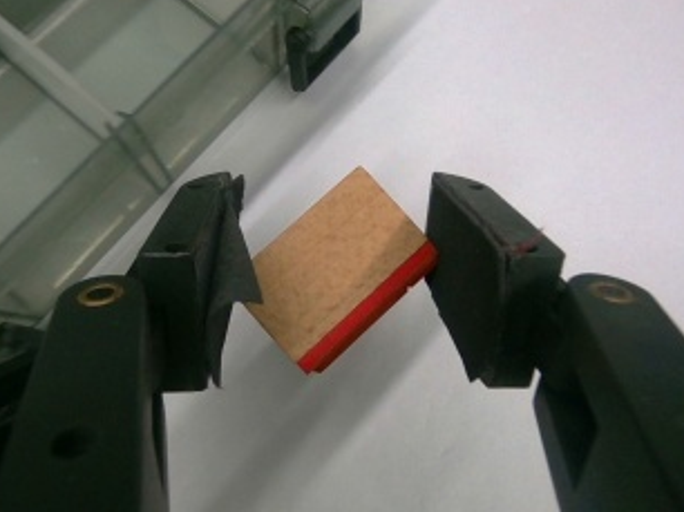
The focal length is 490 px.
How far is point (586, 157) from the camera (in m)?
0.144
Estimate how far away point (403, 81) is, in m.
0.146
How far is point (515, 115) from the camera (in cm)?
14.6
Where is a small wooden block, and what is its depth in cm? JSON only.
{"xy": [340, 258], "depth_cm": 8.6}
